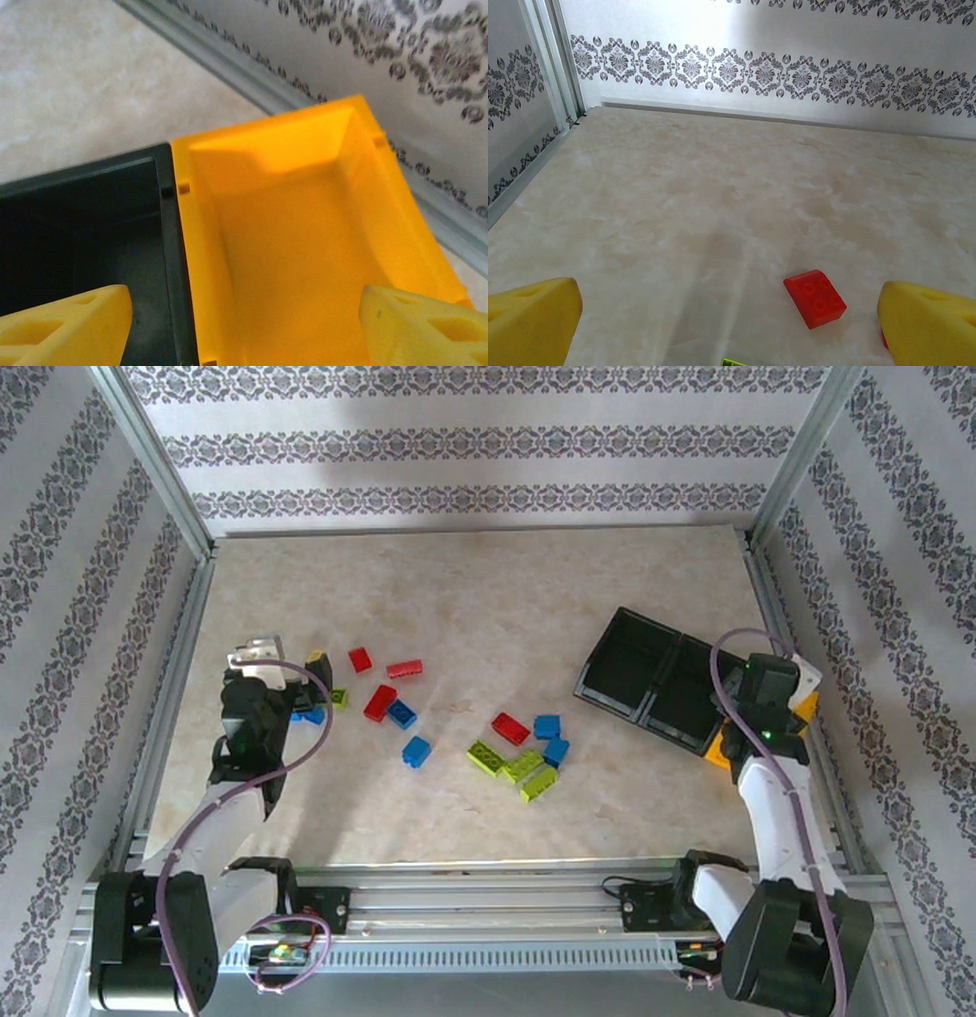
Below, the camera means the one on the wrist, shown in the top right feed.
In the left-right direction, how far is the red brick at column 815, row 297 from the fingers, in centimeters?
right: 7.2
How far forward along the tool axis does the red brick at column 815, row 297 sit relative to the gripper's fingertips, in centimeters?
11.4
